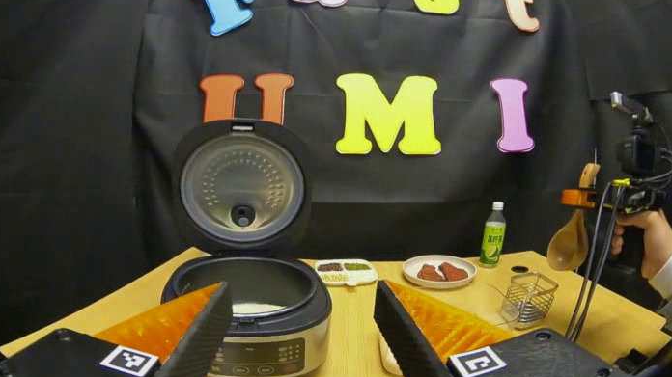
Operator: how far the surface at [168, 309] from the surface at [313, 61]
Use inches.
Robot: Somewhere around 36.8 inches.
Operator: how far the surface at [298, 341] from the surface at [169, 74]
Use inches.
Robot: Somewhere around 38.9 inches.
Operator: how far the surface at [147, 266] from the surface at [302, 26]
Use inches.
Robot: Somewhere around 42.4 inches.
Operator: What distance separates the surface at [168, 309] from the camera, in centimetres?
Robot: It's 11.2 centimetres away.
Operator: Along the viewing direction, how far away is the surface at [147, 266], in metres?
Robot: About 0.895 metres from the camera.
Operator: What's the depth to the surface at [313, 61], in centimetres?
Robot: Estimated at 89.1 centimetres.
